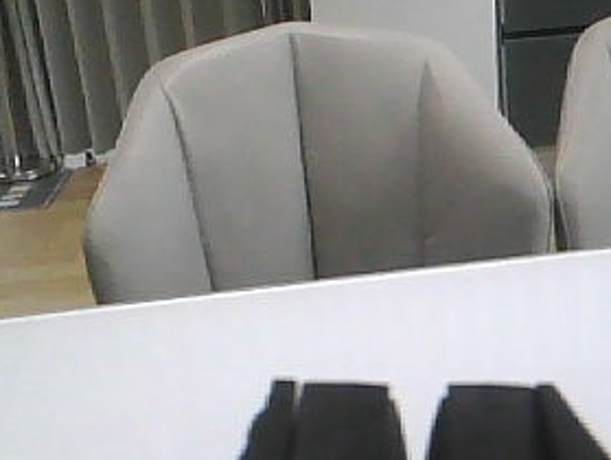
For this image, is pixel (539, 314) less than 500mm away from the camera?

Nope

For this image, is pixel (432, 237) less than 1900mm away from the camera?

Yep

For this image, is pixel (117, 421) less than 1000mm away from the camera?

Yep

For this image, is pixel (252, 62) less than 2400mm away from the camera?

Yep

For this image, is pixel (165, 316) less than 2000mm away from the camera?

Yep

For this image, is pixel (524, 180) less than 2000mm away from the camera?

Yep

